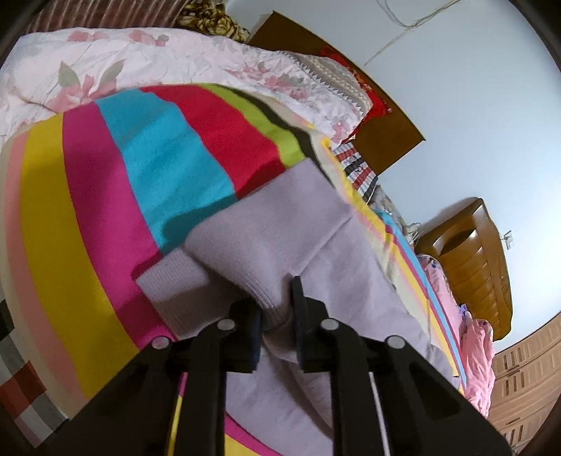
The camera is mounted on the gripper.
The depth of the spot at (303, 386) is 10.2 cm.
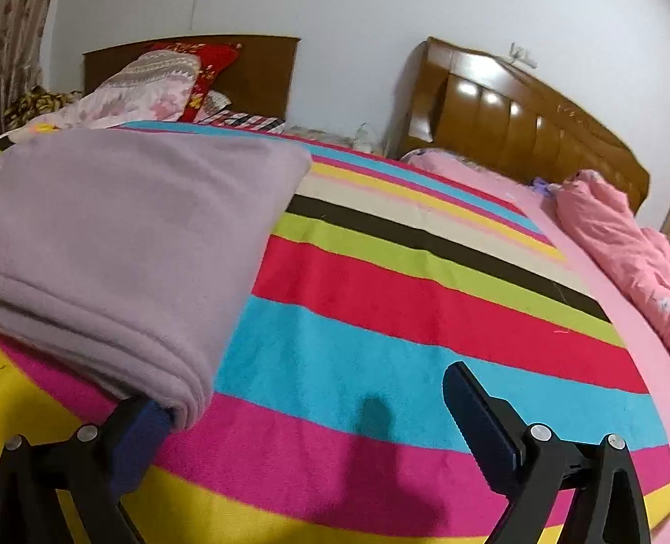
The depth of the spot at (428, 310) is 18.7 cm.
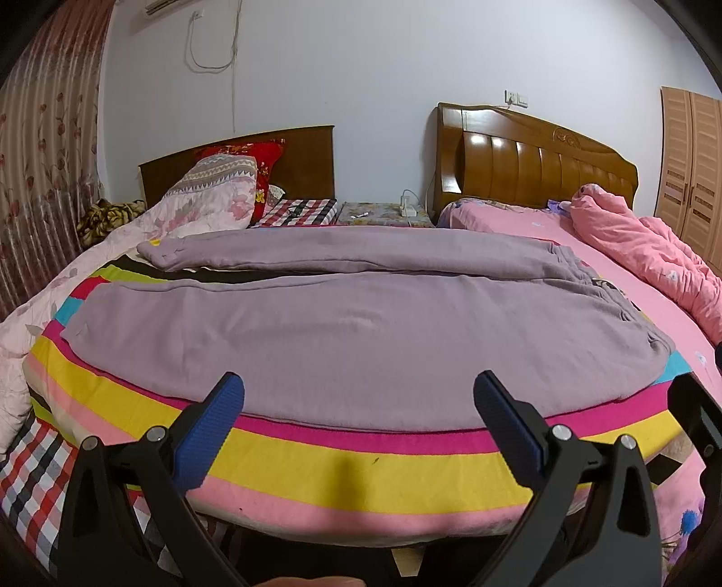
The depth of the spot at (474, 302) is 34.1 cm.
